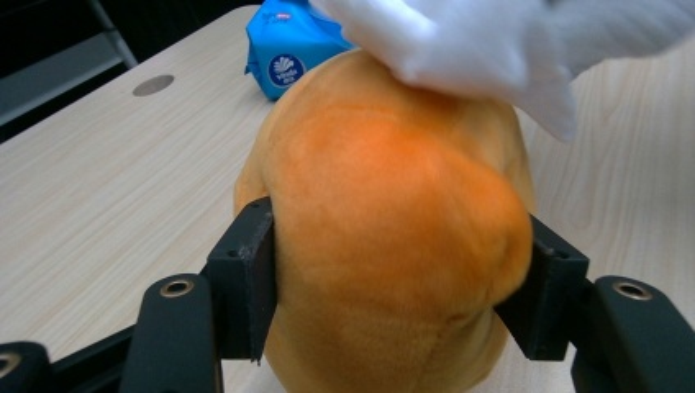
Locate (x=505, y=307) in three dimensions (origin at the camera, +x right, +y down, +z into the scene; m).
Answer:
(0.038, 0.027, 0.086)

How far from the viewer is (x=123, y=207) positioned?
0.27 meters

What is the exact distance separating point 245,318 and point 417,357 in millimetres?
35

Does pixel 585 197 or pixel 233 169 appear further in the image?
pixel 233 169

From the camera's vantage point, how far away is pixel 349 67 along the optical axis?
8.4cm

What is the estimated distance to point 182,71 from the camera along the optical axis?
434 millimetres

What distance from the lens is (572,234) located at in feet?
0.60

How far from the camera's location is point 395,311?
68mm

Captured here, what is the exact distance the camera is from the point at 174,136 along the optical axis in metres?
0.33

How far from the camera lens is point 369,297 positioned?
0.07m

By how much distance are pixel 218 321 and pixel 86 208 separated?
0.896ft

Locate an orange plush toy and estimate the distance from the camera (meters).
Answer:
(386, 246), 0.067 meters

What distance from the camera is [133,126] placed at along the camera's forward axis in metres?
0.35

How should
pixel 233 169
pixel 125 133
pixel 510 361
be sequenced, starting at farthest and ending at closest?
pixel 125 133 → pixel 233 169 → pixel 510 361

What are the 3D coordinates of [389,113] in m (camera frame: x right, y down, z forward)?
(0.009, -0.017, 0.075)

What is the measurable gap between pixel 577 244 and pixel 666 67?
197mm

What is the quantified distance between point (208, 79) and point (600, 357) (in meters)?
0.43

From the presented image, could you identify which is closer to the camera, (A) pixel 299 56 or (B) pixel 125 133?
(A) pixel 299 56
